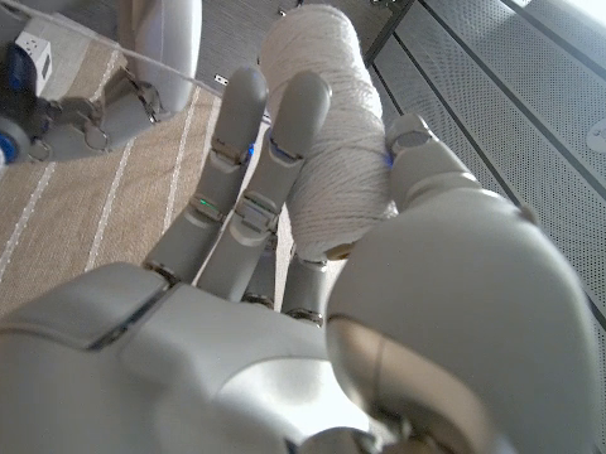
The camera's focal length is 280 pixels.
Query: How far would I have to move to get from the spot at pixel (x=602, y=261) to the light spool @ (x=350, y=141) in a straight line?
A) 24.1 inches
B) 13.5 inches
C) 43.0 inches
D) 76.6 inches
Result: C) 43.0 inches
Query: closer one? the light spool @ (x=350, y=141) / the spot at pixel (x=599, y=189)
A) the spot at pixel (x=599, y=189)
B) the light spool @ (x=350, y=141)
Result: B) the light spool @ (x=350, y=141)
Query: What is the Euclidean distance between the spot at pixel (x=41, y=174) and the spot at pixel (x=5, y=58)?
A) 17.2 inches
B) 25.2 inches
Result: A) 17.2 inches
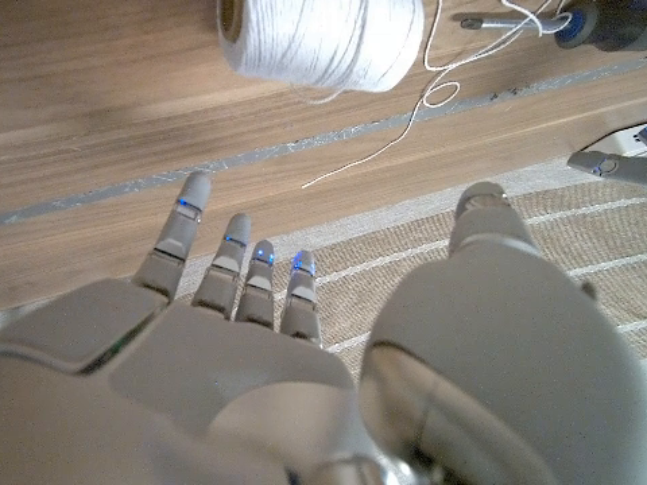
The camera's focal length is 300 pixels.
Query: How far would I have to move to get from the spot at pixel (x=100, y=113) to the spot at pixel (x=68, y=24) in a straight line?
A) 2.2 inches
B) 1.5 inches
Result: A) 2.2 inches
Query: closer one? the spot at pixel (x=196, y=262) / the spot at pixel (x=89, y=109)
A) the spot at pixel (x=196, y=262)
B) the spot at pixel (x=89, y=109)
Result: B) the spot at pixel (x=89, y=109)
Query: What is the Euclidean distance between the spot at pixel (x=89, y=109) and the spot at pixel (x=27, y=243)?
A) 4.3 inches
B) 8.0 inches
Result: B) 8.0 inches
